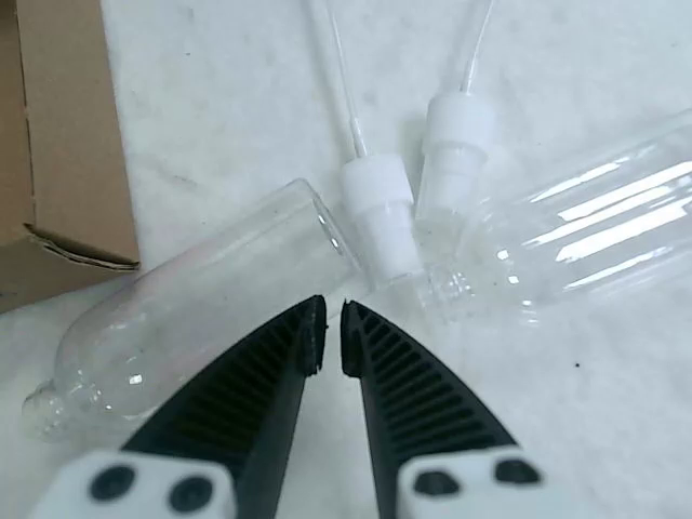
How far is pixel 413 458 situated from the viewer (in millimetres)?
85

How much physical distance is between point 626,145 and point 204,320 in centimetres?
17.1

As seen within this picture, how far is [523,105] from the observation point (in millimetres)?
193

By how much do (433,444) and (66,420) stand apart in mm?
156

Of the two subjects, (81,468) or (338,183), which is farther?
(338,183)

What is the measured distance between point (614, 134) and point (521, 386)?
99 millimetres

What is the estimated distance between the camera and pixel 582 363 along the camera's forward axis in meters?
0.17

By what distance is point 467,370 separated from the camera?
17.0 centimetres

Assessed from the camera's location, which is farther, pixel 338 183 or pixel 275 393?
pixel 338 183

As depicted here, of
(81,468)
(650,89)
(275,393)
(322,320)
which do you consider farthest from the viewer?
(650,89)

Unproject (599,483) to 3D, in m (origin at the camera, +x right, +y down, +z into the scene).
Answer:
(0.077, 0.071, 0.155)

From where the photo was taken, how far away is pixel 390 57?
202 millimetres

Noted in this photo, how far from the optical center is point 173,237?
7.73 inches

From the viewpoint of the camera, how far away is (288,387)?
4.31 inches

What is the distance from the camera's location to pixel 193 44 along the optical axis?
0.721 feet

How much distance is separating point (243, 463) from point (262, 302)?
10.8 cm

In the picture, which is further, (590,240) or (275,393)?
(590,240)

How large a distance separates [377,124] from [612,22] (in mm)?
102

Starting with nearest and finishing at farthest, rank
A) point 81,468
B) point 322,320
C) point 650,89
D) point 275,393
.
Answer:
point 81,468
point 275,393
point 322,320
point 650,89

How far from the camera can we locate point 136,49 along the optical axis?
22.6 centimetres

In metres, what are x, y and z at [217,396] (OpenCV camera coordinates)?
(-0.028, 0.027, 0.097)

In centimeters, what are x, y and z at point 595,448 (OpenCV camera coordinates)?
(7.7, 6.0, 15.7)
